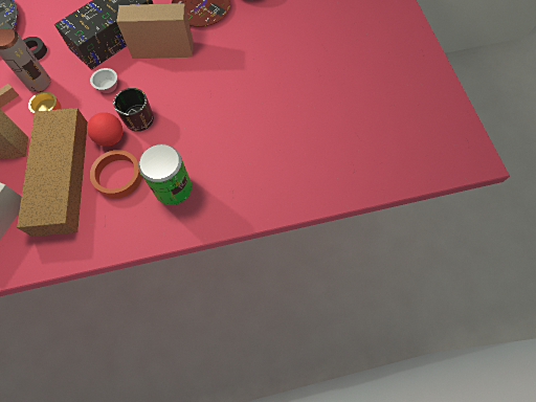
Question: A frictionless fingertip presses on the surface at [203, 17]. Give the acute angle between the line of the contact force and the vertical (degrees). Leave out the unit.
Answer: 0

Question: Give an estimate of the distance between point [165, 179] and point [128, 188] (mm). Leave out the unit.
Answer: 131

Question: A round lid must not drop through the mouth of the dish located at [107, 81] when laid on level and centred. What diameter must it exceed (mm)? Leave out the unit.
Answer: 48

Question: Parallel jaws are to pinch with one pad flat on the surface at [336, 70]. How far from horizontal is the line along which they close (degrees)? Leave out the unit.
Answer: 90

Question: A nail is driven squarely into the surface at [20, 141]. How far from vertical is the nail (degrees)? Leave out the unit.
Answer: 90

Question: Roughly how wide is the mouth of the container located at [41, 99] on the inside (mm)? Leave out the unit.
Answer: 49

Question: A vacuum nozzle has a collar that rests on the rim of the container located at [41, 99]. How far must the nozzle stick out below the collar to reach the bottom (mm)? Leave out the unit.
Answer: 18

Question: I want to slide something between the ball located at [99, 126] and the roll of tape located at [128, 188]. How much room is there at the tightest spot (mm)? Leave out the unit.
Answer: 14

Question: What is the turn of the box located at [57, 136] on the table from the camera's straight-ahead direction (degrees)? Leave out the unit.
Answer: 5

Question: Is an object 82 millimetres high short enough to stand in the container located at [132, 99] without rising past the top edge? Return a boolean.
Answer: false

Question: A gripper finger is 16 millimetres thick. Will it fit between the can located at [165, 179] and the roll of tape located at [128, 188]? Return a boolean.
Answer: true

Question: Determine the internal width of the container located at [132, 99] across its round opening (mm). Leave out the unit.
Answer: 59

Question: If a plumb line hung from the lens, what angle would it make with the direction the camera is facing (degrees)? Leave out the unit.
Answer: 23

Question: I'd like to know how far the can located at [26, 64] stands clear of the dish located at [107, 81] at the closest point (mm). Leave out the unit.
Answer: 98

